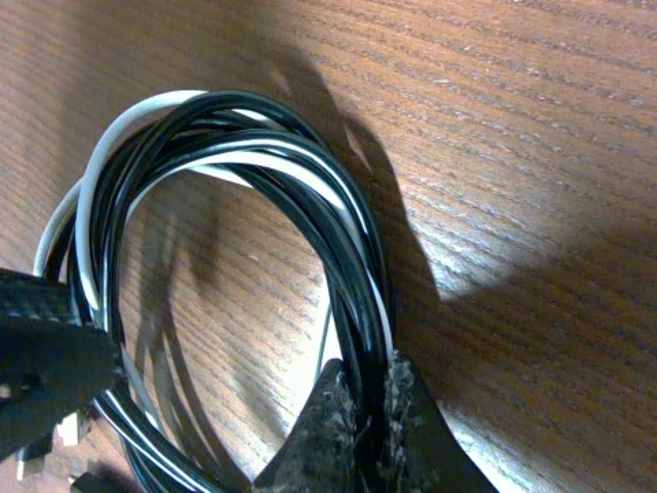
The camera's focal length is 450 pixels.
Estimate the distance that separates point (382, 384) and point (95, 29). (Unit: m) 0.148 meters
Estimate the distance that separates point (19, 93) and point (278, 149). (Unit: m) 0.136 meters
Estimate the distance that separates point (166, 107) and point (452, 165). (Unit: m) 0.090 meters
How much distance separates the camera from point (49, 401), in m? 0.097 meters
